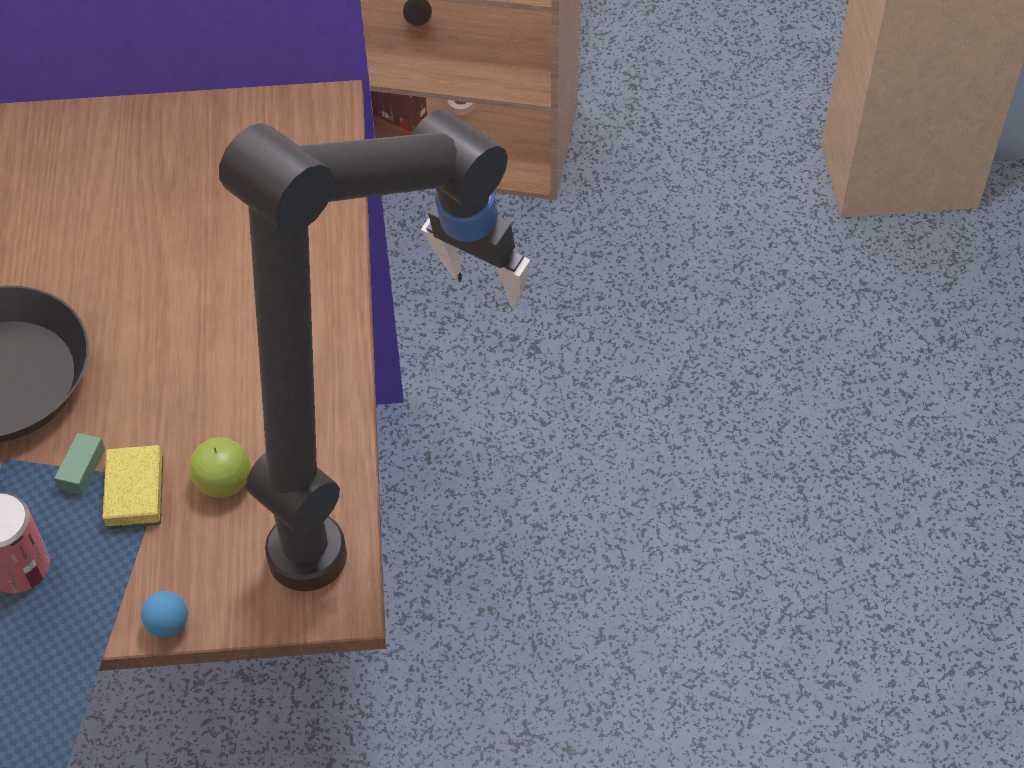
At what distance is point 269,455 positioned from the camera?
1848mm

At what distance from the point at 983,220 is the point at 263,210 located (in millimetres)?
2202

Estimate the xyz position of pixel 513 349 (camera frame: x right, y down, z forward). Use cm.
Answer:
(0.3, -6.5, 323.9)

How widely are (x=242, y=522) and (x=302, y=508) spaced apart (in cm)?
21.9

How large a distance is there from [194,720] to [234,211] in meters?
0.90

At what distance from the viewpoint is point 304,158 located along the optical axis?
5.051 feet

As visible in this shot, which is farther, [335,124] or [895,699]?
[895,699]

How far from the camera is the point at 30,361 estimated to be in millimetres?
2214

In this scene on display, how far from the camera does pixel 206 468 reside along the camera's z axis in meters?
2.05

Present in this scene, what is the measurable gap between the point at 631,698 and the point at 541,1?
48.12 inches

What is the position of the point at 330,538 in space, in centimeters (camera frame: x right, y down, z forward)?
(-21.2, 18.0, 201.8)

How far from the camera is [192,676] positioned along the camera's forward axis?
2849mm

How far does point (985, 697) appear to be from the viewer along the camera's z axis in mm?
2809

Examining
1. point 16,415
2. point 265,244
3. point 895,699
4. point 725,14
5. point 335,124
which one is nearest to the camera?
point 265,244

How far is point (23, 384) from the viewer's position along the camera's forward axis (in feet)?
7.20

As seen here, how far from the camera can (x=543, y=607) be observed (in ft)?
9.57

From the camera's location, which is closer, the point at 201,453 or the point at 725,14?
the point at 201,453
